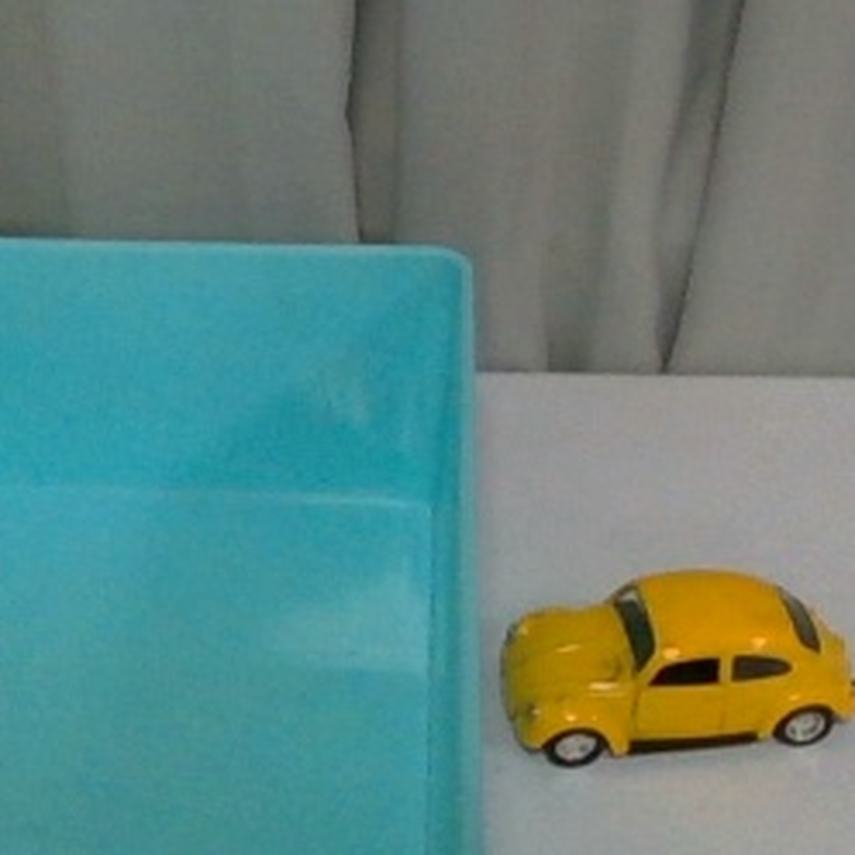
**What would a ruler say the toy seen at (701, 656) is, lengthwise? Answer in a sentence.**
I'd say 0.103 meters.

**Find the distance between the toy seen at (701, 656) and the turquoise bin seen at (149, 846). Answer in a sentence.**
The distance is about 0.162 meters.

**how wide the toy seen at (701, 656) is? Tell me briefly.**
Approximately 0.048 meters.

